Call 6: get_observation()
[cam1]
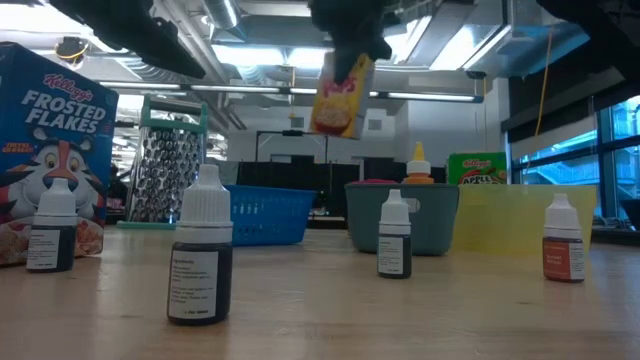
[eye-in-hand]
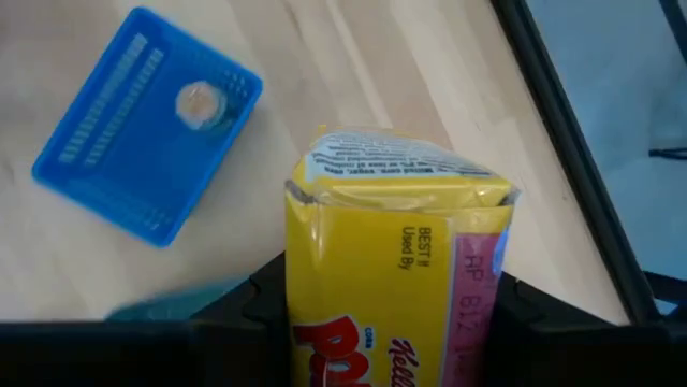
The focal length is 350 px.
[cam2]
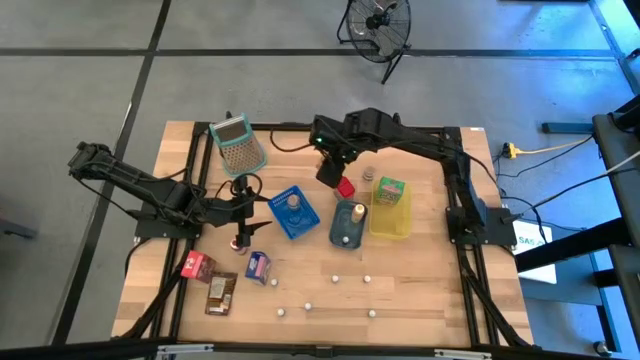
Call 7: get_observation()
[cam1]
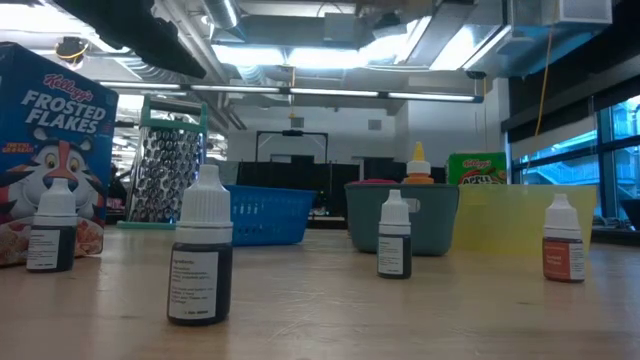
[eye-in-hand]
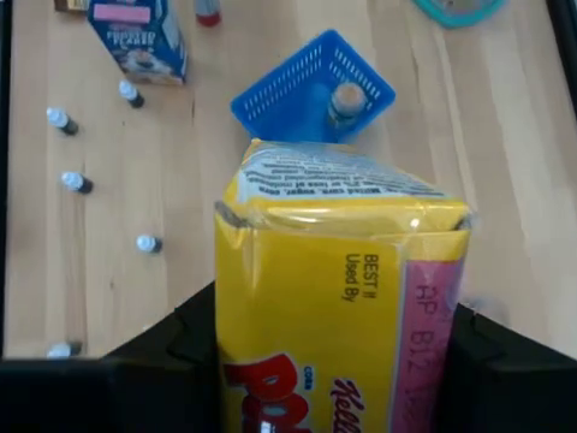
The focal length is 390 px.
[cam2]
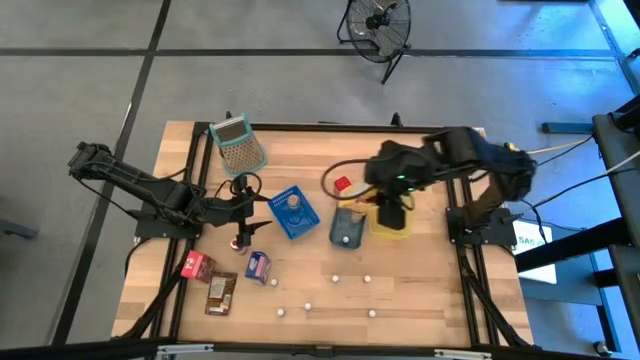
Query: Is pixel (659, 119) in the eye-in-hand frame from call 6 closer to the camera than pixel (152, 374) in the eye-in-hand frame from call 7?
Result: no
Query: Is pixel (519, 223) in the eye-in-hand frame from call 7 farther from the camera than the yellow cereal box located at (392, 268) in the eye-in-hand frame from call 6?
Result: yes
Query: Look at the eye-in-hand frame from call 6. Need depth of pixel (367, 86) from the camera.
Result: 34.0 centimeters
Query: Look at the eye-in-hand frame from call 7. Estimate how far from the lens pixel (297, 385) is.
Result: 6.5 centimeters
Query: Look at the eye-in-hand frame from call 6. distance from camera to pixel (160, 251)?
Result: 32.1 centimeters
